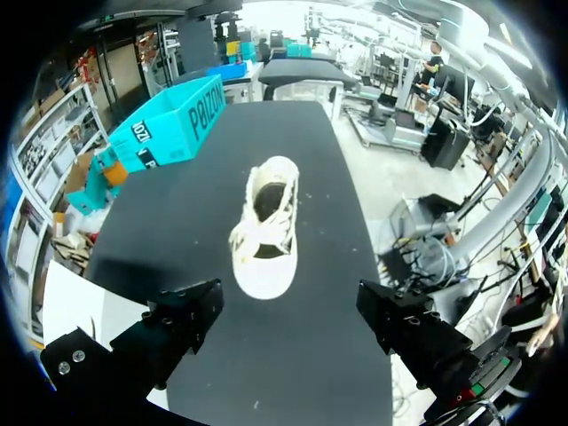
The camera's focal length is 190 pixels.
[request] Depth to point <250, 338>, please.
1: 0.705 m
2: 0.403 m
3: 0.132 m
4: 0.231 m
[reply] 4
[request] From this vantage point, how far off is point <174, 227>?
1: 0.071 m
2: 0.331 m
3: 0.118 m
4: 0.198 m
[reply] 2
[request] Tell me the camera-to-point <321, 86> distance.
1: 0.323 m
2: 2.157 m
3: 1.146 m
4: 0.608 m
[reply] 3
